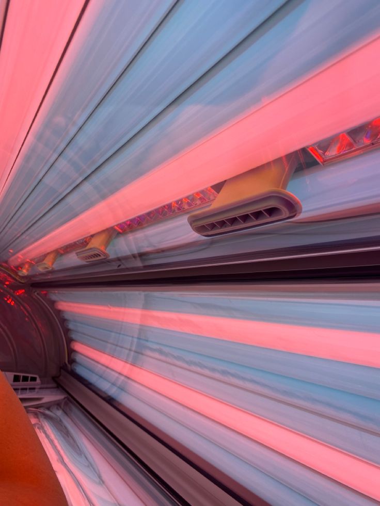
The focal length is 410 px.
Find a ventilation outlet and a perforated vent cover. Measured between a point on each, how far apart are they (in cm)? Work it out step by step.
Ventilation outlet: at (251, 200), depth: about 45.1 cm
Perforated vent cover: at (246, 214), depth: about 47.6 cm
Difference in the image plane: about 1.4 cm
Depth difference = 47.6 - 45.1 = 2.5 cm
Distance = sqrt(difference in the image plane^2 + depth difference^2) = sqrt(1.4^2 + 2.5^2) = 2.9 cm
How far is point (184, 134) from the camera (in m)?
0.489
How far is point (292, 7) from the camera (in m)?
0.351
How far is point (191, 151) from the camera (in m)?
0.504
